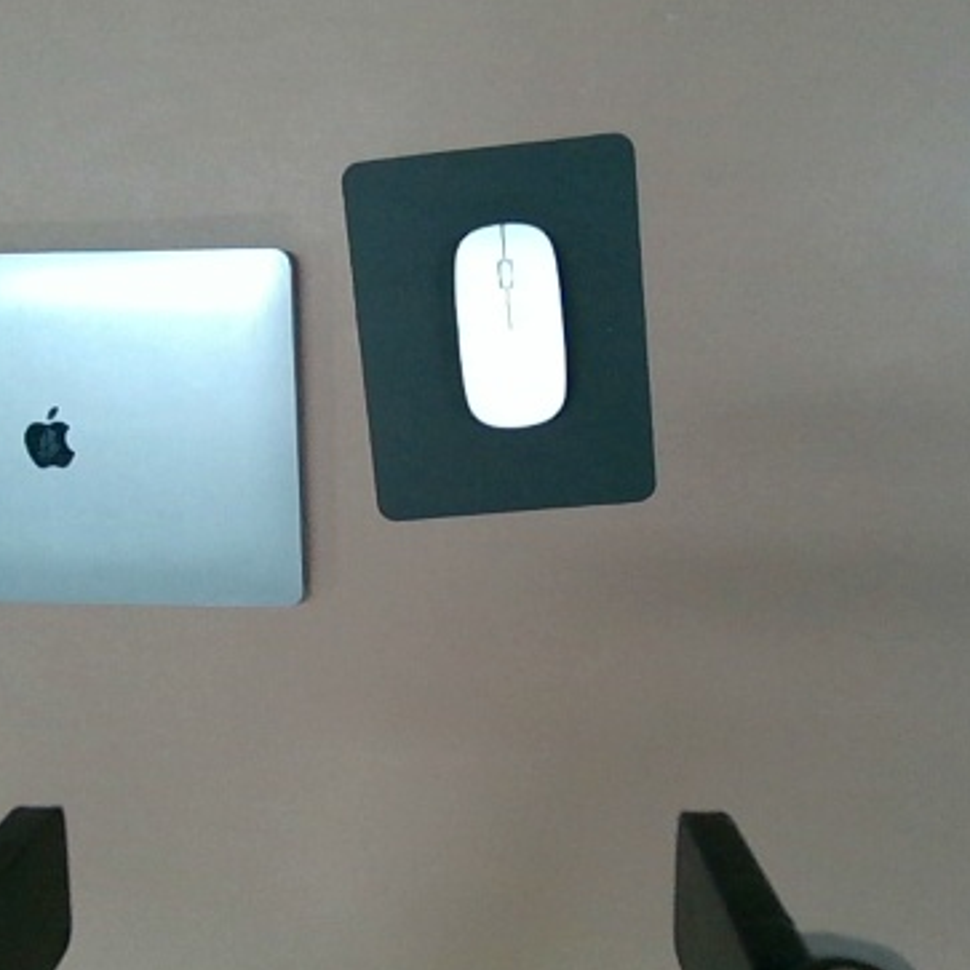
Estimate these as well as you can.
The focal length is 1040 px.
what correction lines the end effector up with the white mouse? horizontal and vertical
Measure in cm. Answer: 5.0 centimetres to the right / 14.2 centimetres up
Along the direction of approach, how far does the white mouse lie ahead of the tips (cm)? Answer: 42.0 centimetres
